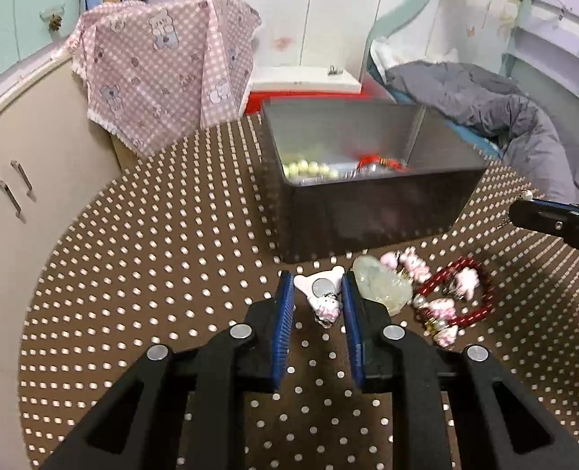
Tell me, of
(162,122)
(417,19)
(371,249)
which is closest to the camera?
(371,249)

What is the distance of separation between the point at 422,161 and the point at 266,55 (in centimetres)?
144.7

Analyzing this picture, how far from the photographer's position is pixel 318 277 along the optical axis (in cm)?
12.4

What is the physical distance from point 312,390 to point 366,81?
1.639 metres

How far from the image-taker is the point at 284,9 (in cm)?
109.9

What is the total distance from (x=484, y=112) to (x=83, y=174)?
1.514 m

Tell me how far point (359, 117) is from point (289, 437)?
0.225m

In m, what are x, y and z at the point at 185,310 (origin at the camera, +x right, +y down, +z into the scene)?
(-0.062, 0.045, 0.153)

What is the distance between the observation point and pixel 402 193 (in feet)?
0.486

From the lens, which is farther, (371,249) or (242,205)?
(242,205)

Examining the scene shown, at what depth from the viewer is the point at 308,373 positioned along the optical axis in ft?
0.439

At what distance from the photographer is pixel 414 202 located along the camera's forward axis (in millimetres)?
158

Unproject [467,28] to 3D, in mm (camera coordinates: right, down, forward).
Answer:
(1118, -1324, 1131)

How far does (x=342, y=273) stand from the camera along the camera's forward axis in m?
0.123

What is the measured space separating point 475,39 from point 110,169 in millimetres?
2212

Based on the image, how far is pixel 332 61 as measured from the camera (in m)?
1.366

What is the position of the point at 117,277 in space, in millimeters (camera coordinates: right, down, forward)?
(-117, 31, 161)

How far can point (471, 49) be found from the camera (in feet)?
4.076

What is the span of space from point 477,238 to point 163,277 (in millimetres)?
246

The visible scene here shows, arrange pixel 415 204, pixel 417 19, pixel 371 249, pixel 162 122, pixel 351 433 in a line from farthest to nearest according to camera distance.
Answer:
1. pixel 417 19
2. pixel 162 122
3. pixel 371 249
4. pixel 415 204
5. pixel 351 433

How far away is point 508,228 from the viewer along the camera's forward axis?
0.674ft

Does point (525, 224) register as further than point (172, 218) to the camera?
No

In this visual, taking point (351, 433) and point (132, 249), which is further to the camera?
point (132, 249)
